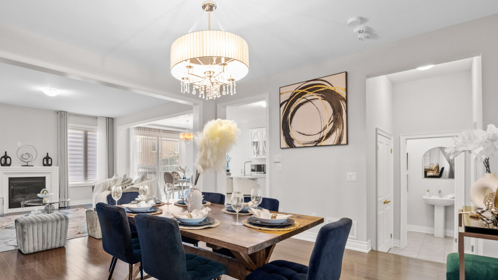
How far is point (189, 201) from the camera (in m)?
2.24
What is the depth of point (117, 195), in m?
2.63
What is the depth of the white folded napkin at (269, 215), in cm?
204.1
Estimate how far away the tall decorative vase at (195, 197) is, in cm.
224.8
